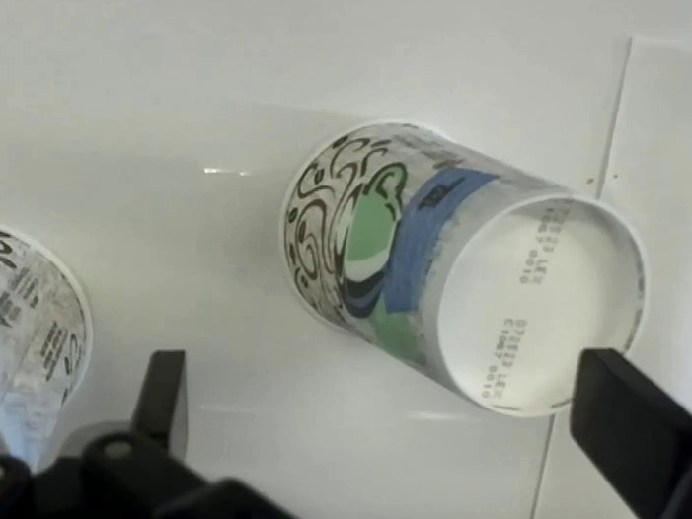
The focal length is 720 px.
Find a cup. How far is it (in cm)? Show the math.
Location: (474, 266)
Edge pixels: (415, 368), (504, 164)
Size in the image = sqrt((504 - 415)^2 + (368 - 164)^2) = 223 px
Physical size: about 6.1 cm
Distance from the camera = focal length * physical size / size in the image = 720 * 6.1 / 223 = 19.7 cm
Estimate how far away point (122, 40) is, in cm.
25.8
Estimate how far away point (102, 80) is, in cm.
26.0
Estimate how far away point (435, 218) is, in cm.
19.2
